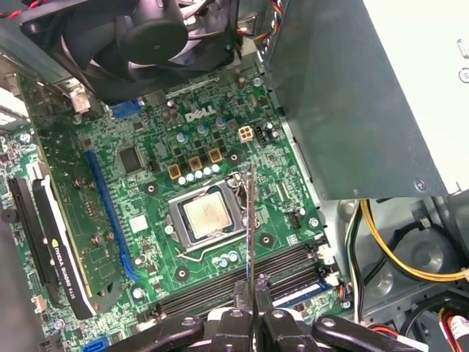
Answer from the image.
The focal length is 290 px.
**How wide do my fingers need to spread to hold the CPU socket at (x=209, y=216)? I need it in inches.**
Around 2.2 in across.

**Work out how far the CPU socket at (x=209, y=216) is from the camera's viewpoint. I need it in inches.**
Approximately 9.4 in.

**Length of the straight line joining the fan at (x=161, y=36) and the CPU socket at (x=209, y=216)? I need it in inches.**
The distance is about 5.4 in.

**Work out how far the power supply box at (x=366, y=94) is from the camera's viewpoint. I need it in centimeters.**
Depth: 13.7 cm.

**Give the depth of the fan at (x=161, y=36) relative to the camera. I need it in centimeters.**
Its depth is about 15.0 cm.

